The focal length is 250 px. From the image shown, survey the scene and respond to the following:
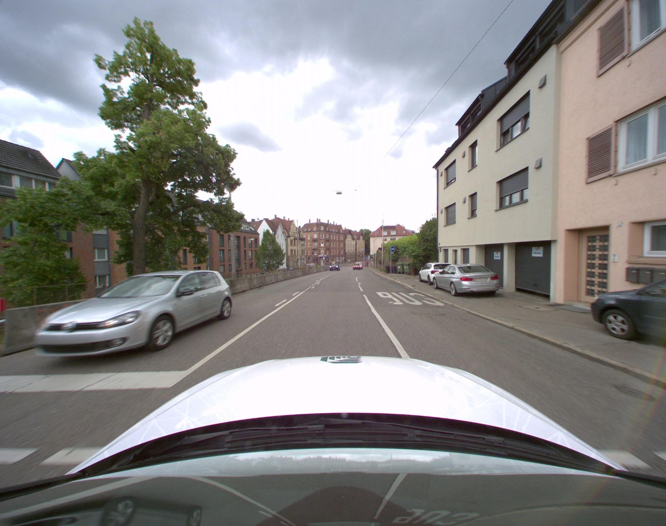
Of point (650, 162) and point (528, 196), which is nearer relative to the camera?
point (650, 162)

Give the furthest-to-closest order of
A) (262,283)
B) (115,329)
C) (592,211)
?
(262,283) → (592,211) → (115,329)

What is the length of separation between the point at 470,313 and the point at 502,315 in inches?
32.9

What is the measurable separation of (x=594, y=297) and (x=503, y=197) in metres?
8.15

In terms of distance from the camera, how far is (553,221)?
28.6 ft

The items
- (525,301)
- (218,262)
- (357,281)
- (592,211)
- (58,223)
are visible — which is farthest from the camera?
(218,262)

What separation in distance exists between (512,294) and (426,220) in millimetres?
15419

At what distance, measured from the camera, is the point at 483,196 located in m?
13.3

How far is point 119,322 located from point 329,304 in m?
5.82

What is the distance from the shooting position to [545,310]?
7253mm

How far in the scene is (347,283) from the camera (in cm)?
1822

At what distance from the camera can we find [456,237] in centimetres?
1706

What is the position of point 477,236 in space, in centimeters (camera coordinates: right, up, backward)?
(787, 136, -1400)

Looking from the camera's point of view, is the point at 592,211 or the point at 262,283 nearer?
the point at 592,211

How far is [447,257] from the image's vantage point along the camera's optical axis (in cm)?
1950

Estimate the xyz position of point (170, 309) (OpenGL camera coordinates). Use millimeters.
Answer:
(-3295, -928, -4918)

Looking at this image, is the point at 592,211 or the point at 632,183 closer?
the point at 632,183

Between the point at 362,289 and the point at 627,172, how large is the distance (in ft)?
34.0

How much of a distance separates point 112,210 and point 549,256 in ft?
58.4

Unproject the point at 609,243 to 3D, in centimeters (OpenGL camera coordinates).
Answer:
(753, 49, -691)

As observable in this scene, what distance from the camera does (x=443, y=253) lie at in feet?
65.0

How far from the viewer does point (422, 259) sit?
23.8 m

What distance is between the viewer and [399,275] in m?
26.2
